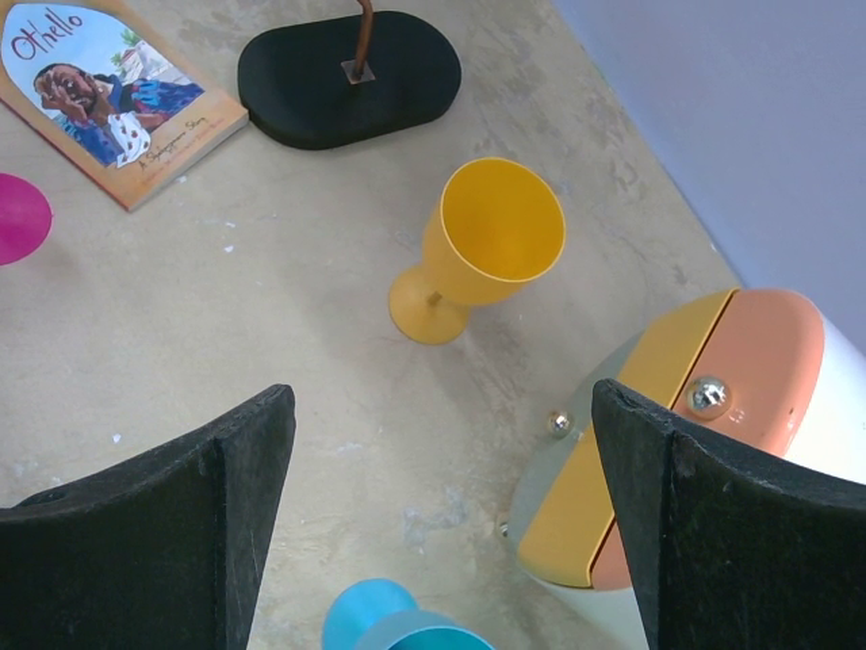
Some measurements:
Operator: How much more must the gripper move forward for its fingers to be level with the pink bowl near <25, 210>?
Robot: ~23.6 centimetres
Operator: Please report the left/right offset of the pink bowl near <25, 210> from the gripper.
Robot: 31.1 centimetres left
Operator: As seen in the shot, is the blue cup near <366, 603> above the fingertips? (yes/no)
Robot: no
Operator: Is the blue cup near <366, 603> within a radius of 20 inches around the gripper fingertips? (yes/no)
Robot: yes
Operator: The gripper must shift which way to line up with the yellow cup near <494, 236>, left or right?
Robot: right
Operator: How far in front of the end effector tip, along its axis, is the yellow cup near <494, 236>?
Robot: ~21.5 centimetres
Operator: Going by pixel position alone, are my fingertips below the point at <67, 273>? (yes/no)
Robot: yes
